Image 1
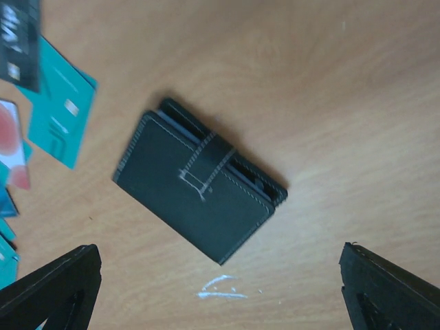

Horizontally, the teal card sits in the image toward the left.
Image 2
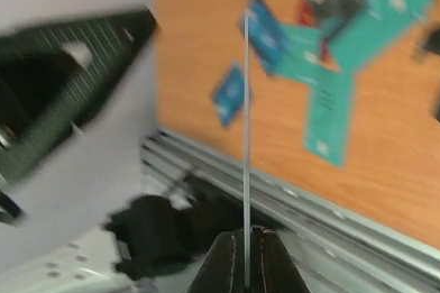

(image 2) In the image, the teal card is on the right.
